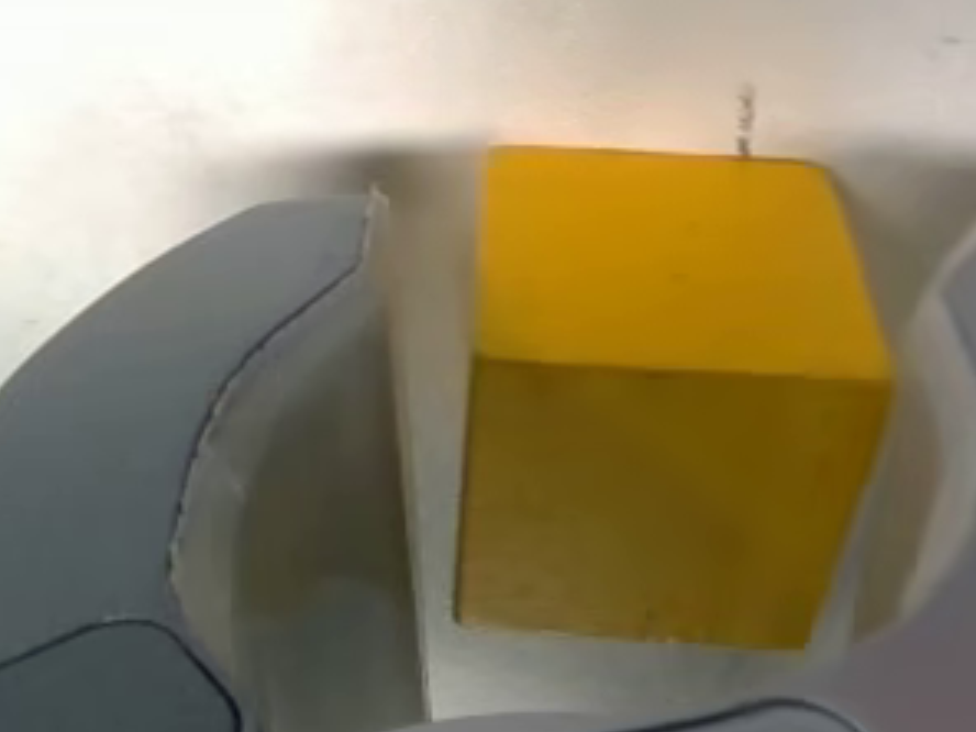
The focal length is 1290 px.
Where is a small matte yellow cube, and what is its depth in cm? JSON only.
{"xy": [677, 377], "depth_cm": 11.4}
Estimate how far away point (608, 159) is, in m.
0.149
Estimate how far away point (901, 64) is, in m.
0.142
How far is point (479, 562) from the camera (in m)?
0.130
